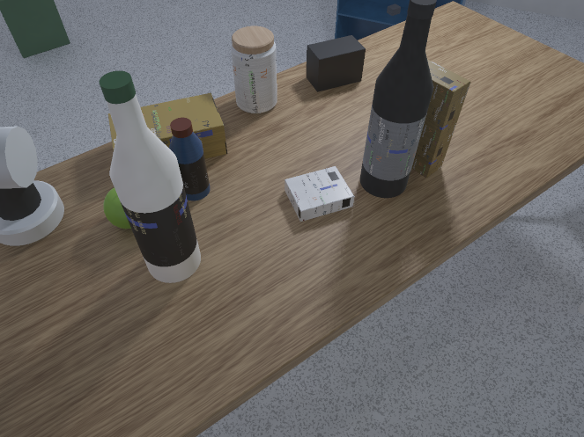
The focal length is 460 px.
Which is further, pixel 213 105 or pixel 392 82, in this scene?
pixel 213 105

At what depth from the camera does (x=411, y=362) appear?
131.5cm

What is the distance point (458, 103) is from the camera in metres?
0.672

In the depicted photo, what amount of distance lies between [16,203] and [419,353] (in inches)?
43.08

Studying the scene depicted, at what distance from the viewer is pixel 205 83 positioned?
2169 millimetres

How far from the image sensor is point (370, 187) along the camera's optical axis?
2.419 feet

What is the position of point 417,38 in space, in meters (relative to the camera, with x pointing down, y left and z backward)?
(-0.216, -0.149, -0.555)

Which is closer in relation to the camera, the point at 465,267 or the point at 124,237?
the point at 124,237

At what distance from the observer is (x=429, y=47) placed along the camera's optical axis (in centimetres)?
103.0

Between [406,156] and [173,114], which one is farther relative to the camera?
[173,114]

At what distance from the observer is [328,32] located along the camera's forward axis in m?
2.468

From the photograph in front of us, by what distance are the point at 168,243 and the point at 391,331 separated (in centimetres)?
96.3

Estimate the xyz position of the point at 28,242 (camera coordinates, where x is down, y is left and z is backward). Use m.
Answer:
(0.035, 0.388, -0.672)

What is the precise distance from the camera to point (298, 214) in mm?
709

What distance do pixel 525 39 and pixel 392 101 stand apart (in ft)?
2.119

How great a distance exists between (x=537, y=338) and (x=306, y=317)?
1.044 m

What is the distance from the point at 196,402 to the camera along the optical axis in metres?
0.538

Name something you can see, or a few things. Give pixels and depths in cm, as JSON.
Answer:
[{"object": "bottle", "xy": [400, 106], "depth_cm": 60.6}, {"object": "box", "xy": [318, 193], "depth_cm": 71.2}, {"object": "jar", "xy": [255, 69], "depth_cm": 79.7}]
